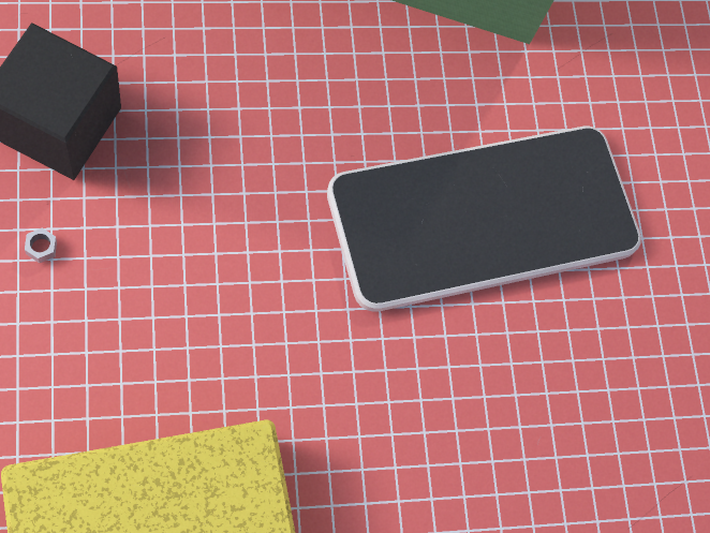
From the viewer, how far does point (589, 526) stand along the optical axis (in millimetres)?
516

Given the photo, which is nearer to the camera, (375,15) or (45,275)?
(45,275)

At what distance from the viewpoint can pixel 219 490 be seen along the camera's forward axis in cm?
46.5

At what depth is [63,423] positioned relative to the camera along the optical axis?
497 millimetres

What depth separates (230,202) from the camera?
54.2 centimetres

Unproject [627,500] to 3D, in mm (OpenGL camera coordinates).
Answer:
(123, -105, -522)

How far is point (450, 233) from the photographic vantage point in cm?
54.4

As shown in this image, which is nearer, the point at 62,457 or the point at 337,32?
the point at 62,457

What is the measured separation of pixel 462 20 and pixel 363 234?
0.133 meters

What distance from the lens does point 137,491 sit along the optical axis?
1.510ft

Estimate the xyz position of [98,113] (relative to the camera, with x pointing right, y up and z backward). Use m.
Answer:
(-0.115, 0.069, -0.518)

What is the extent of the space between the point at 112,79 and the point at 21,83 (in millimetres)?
39

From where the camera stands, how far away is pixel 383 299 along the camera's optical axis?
52.8 centimetres

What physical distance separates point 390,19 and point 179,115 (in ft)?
0.393

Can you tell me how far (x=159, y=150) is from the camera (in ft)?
1.790

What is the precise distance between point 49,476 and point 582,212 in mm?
274
